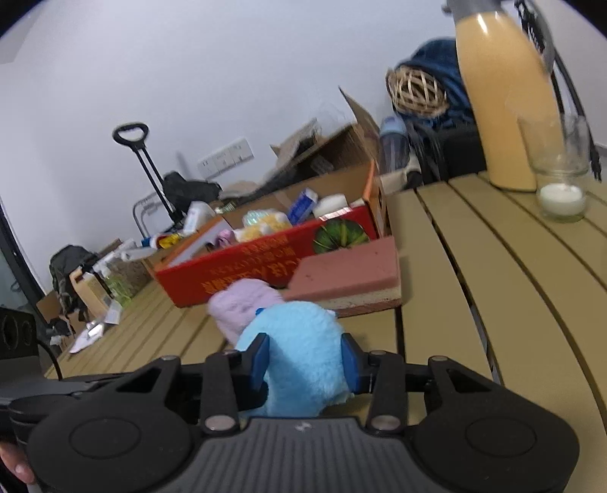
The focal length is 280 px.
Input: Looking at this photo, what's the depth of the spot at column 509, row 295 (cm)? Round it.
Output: 17 cm
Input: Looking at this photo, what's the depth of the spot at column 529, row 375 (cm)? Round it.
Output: 12 cm
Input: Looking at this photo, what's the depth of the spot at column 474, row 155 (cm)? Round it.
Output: 54 cm
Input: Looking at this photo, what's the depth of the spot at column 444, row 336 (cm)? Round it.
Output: 18 cm
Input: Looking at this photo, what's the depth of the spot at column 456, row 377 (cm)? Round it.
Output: 8 cm
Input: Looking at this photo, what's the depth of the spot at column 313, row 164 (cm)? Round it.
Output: 66 cm
